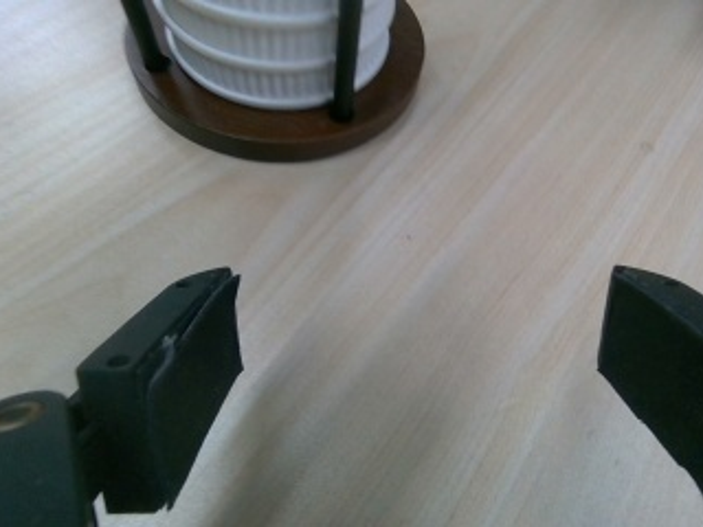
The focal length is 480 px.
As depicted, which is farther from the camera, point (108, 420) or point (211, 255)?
point (211, 255)

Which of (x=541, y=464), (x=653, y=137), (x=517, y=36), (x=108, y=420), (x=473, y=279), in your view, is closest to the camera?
(x=108, y=420)

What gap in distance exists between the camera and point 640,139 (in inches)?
7.37

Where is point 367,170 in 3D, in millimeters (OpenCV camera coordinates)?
(6, -32, 164)

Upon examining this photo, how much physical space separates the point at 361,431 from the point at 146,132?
0.387ft

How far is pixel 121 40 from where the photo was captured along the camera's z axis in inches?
7.08

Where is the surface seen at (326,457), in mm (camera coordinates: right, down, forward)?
(-6, 49, 120)

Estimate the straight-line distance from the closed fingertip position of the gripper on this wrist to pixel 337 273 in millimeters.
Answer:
37

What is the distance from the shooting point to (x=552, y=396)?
0.133 meters

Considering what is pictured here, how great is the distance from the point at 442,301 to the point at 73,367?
101 millimetres

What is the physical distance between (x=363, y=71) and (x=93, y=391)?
12.8 cm

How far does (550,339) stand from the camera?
0.141 meters

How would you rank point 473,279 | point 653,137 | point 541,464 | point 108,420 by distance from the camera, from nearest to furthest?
1. point 108,420
2. point 541,464
3. point 473,279
4. point 653,137

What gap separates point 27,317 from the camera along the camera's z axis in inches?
5.04

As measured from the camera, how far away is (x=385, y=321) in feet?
0.455

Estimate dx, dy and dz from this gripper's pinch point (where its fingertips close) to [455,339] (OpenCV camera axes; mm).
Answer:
(16, 15, 25)

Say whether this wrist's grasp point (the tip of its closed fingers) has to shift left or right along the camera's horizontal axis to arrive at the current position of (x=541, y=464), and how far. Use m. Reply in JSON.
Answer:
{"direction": "right", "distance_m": 0.036}

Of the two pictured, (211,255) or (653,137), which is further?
(653,137)

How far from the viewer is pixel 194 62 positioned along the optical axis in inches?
6.00

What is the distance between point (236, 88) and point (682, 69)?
8.00 inches

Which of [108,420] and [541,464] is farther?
[541,464]

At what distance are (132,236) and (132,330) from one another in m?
0.077

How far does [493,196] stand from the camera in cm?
16.5

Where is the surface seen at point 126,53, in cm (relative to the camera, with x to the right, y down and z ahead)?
(-7.6, -7.1, 16.3)

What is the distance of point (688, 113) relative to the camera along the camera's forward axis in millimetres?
199

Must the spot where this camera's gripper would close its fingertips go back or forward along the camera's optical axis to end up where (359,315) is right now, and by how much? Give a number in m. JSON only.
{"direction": "forward", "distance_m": 0.026}

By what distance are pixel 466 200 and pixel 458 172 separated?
12 mm
